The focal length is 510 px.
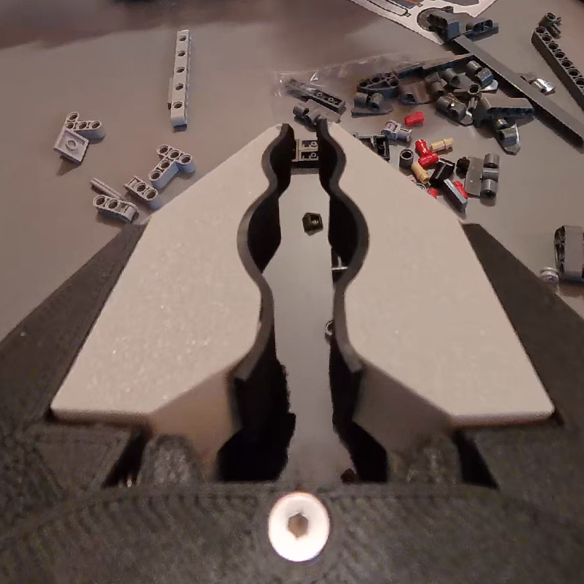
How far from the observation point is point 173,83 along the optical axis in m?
0.29

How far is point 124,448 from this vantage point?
66 millimetres

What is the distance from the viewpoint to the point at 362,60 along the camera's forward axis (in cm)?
29.2

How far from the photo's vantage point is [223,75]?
0.995ft

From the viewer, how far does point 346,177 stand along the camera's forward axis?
0.343 feet

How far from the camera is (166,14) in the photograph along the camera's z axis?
0.34 meters

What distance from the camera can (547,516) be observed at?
5.6 cm

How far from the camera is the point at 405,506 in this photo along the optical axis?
0.188 ft

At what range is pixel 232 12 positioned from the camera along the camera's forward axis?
33.0cm
